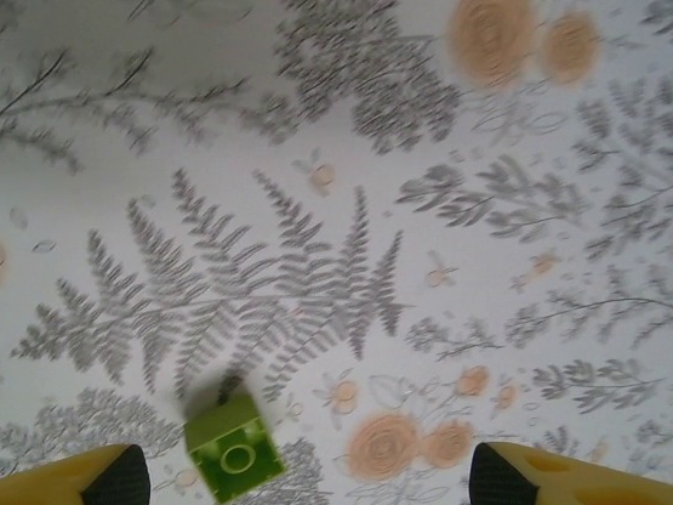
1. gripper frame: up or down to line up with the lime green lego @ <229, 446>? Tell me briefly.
The gripper should go down.
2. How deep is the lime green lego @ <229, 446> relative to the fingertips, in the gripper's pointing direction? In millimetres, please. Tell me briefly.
Around 72 millimetres to go.
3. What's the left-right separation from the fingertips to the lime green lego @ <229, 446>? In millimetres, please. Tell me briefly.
Best guess: 30 millimetres left.
